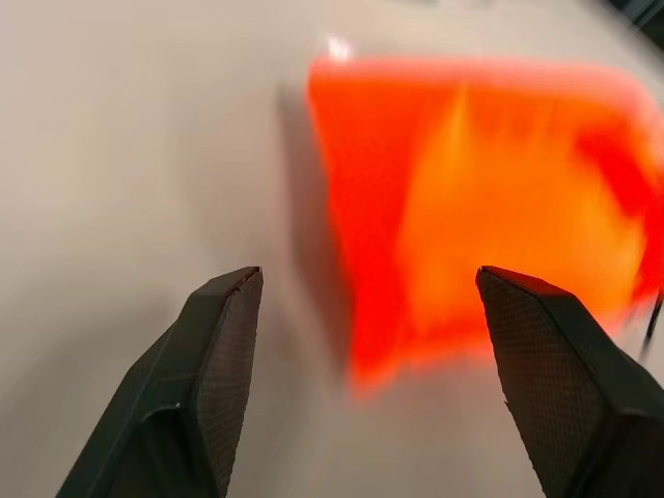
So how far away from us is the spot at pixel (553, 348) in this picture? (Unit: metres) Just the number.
0.068
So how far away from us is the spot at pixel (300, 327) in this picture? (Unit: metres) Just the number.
0.117
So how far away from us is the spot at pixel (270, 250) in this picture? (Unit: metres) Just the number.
0.130
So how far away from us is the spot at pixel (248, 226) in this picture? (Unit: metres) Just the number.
0.133
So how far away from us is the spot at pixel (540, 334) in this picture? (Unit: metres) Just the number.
0.071
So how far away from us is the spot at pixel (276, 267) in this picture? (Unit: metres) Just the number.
0.127
